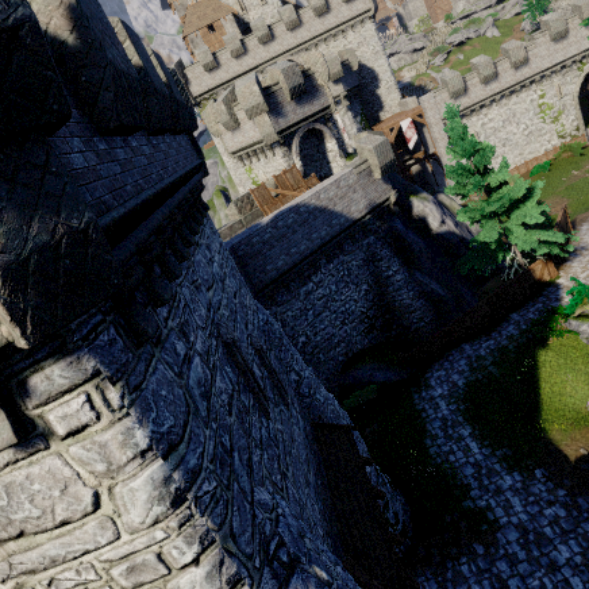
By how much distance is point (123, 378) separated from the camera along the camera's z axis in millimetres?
4138

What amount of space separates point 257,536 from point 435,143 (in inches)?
1622

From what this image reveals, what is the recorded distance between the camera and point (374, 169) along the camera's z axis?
23.5 m

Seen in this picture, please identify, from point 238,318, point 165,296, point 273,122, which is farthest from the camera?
point 273,122

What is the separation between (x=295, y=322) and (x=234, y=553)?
17395 mm

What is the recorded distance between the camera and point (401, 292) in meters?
24.9

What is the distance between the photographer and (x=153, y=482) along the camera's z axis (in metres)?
4.35

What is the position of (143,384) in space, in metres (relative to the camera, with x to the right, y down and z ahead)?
(-1.50, 0.87, 4.35)

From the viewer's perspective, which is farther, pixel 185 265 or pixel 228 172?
pixel 228 172

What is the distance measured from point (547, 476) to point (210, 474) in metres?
15.0

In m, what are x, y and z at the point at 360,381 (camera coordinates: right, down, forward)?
(3.43, 4.47, 23.75)

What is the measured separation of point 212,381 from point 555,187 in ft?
129

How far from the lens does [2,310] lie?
2943 mm

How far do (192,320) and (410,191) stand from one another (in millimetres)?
23361

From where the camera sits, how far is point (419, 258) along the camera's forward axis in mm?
25553

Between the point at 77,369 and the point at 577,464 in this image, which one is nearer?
the point at 77,369

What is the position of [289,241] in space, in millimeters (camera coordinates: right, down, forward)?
(-266, -2725, 21055)

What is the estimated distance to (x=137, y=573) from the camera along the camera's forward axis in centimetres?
465

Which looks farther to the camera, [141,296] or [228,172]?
[228,172]

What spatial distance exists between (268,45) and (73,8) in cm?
4197

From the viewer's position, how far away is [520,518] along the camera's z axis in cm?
1502

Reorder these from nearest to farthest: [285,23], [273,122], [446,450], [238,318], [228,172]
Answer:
[238,318] → [446,450] → [273,122] → [285,23] → [228,172]

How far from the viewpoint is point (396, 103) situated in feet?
144
